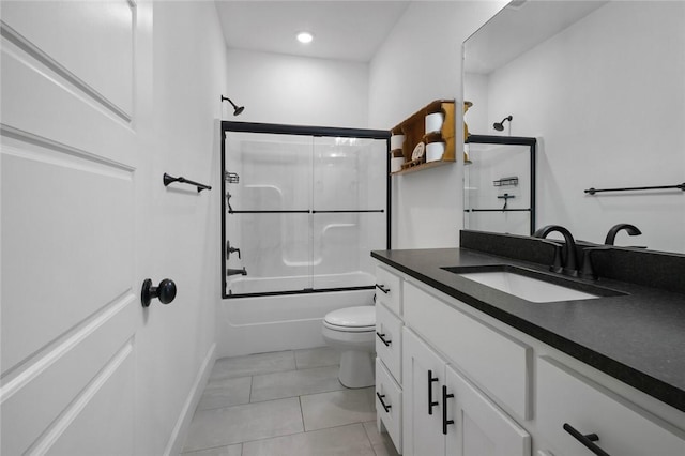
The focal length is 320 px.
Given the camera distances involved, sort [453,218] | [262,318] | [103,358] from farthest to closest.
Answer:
[262,318]
[453,218]
[103,358]

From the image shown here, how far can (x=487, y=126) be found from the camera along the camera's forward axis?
5.32 feet

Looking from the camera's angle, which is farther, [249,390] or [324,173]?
[324,173]

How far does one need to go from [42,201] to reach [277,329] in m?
2.33

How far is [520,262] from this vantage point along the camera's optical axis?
1.34 m

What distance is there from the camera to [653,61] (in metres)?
0.93

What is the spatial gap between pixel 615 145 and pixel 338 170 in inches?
85.4

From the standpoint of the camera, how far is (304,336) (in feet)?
8.78

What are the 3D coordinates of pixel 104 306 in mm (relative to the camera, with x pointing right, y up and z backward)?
(-506, -167, -682)

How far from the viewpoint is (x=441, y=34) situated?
1.99 metres

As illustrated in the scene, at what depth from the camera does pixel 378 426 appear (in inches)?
64.5

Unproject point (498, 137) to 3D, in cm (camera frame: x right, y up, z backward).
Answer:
(76, 44, -156)

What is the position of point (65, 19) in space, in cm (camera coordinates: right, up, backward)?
(-46, 35, -53)

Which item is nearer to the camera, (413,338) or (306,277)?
(413,338)

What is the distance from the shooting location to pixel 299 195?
2906mm

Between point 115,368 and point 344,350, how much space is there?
58.6 inches

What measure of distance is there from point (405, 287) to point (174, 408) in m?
1.19

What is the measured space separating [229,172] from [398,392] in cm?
210

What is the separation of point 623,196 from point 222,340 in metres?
2.58

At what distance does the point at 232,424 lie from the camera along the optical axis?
1.71 metres

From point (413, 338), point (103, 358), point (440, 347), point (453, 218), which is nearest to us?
point (103, 358)

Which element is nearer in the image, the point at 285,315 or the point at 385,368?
the point at 385,368

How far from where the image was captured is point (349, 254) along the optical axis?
3.12 m
